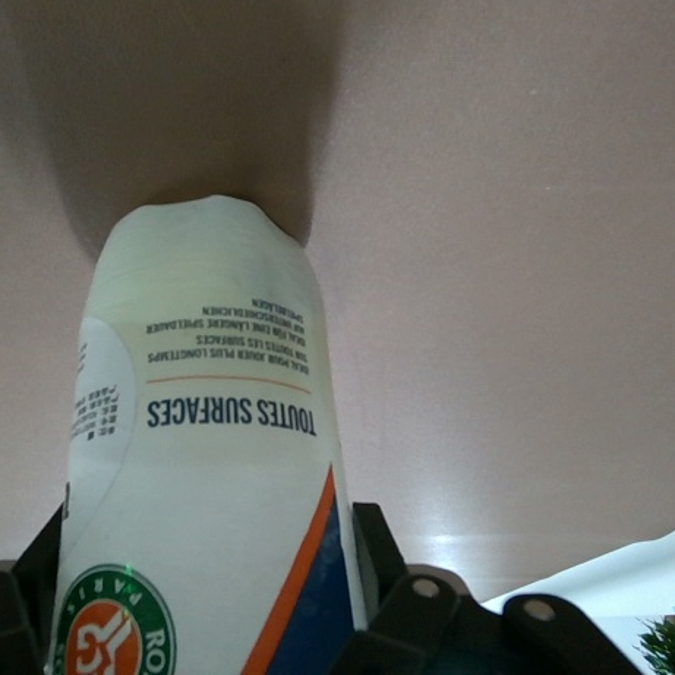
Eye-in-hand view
**Question:** What's the depth to the can at <208, 456>? [m] Round it. Tell me briefly.
**Answer:** Roughly 0.12 meters from the viewpoint.

**Question:** Self-check: in my camera frame, up or down to aim at the can at <208, 456>? Tell me briefly.
**Answer:** Up.

